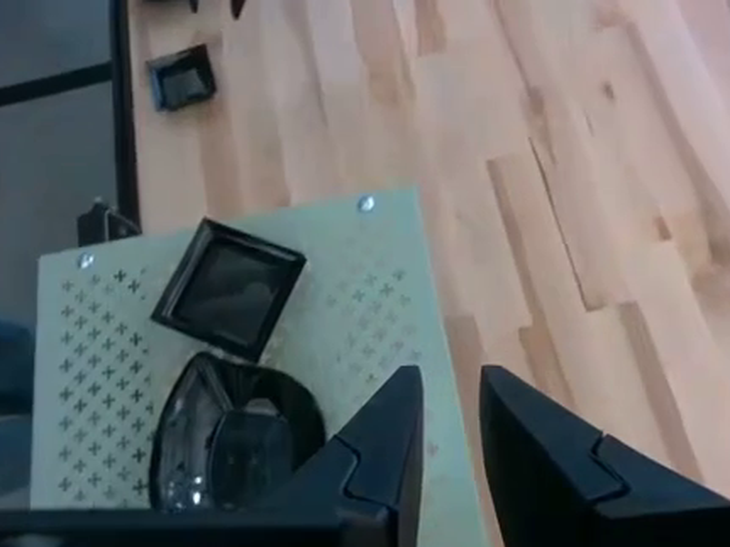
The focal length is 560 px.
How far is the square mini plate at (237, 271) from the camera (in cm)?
30.2
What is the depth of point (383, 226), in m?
0.318
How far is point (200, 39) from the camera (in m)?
0.562
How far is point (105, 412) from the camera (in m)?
0.297
